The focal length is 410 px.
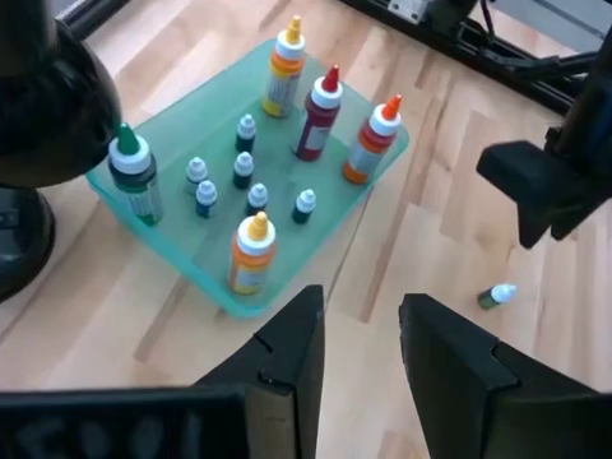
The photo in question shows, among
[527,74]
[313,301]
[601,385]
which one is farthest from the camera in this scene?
[527,74]

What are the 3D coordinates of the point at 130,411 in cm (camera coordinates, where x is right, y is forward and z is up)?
(-1.5, 3.6, -1.5)

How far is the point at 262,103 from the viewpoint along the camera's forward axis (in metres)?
0.475

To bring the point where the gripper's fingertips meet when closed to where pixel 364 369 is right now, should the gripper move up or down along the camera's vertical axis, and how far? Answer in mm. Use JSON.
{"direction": "down", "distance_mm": 108}

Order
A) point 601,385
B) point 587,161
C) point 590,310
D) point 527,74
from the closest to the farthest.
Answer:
point 587,161
point 601,385
point 590,310
point 527,74

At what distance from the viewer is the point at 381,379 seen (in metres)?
0.372

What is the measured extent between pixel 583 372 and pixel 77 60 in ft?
1.751

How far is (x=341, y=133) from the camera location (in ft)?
1.575

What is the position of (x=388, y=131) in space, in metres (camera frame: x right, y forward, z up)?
(0.078, 0.387, 0.092)

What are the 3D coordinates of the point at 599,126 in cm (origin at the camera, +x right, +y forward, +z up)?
(21.1, 28.3, 7.4)

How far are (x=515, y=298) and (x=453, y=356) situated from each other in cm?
42.6

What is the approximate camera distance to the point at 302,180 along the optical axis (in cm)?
44.9

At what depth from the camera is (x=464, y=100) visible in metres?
0.567

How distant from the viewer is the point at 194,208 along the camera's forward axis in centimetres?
40.7

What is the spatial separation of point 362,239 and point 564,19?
2.821 metres

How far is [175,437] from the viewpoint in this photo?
0.037m

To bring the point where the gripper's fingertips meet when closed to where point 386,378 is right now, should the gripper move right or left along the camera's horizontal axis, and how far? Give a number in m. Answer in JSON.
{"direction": "right", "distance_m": 0.058}

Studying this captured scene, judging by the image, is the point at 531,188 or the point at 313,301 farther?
the point at 531,188

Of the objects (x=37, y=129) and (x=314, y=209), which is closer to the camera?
(x=37, y=129)

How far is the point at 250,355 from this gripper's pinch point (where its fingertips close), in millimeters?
48

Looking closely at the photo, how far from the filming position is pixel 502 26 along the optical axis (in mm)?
664

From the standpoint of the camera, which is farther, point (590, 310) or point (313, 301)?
point (590, 310)

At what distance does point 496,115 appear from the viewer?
0.569 m

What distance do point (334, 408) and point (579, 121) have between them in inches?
11.84

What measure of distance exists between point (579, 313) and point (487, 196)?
168 millimetres

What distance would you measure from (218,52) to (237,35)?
0.139 feet

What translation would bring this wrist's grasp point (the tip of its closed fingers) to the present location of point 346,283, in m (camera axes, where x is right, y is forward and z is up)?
(0.024, 0.298, -0.033)
